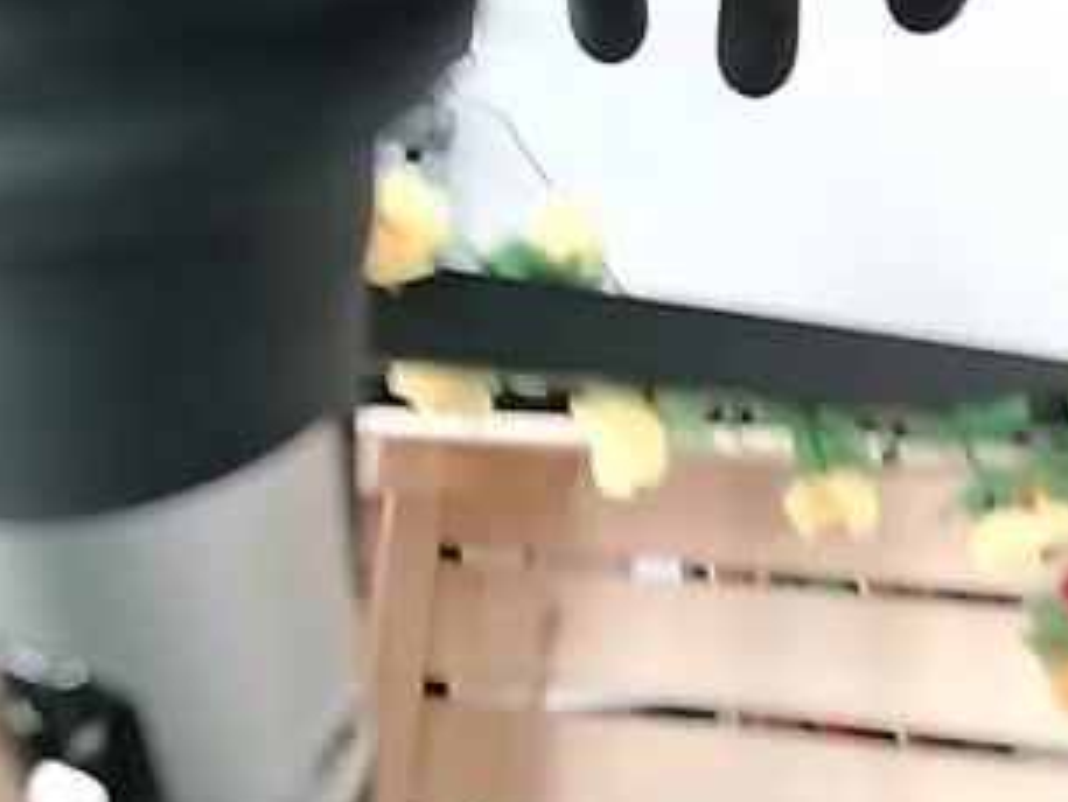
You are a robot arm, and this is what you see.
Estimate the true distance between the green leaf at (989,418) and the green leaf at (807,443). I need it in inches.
3.0 inches
